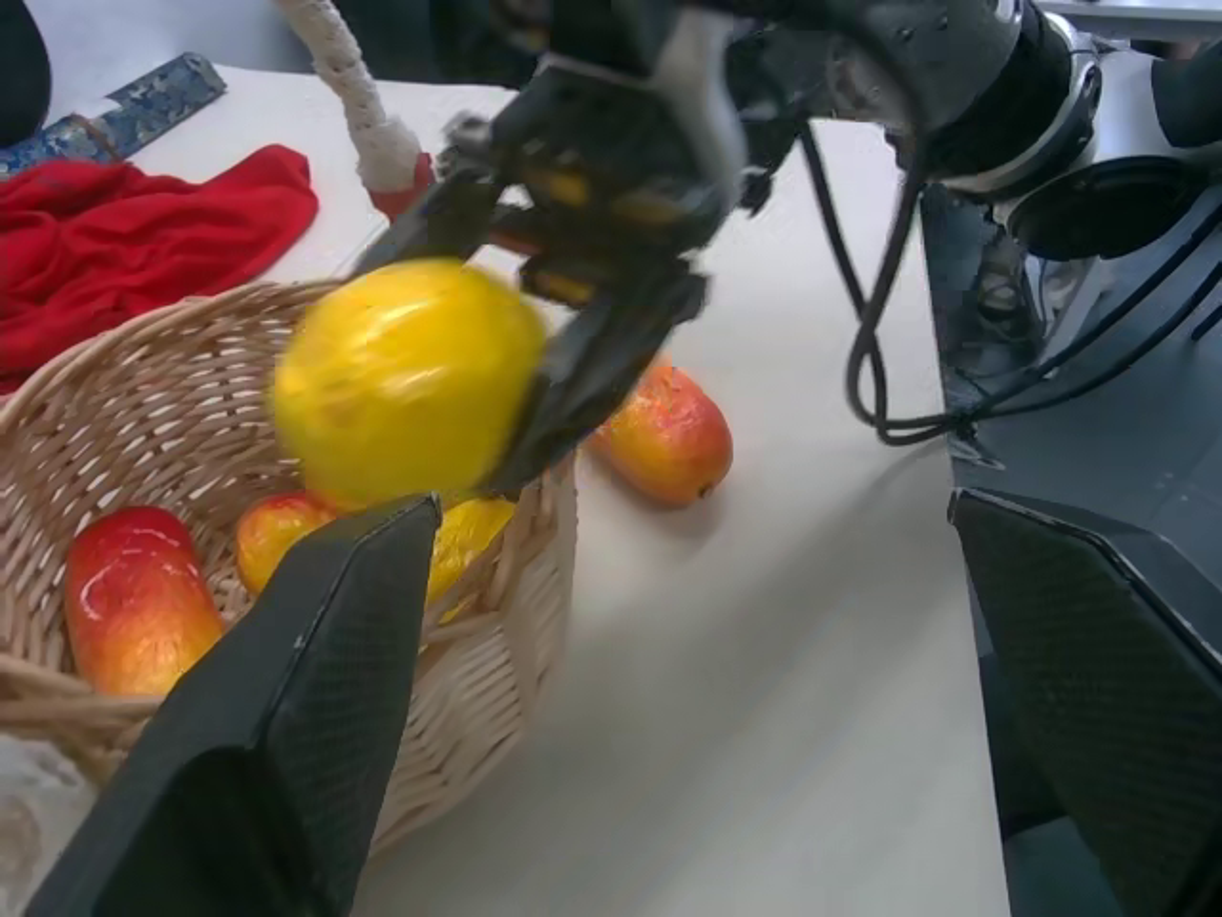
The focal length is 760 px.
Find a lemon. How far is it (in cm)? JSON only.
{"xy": [401, 383], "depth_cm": 14.4}
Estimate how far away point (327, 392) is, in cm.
14.3
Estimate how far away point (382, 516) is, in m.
0.088
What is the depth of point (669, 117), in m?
0.169
